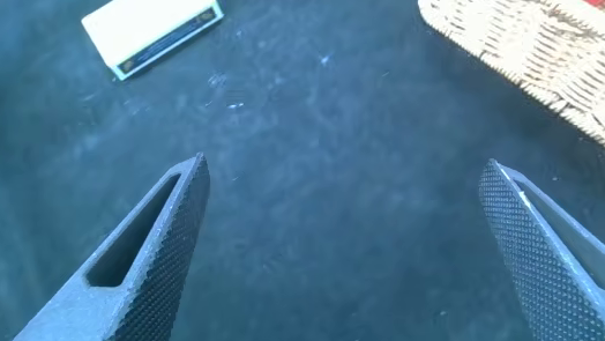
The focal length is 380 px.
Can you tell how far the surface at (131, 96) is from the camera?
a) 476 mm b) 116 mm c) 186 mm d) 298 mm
d

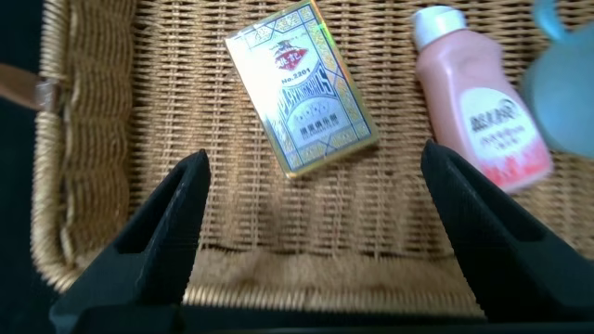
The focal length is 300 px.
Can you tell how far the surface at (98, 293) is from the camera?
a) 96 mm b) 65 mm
b

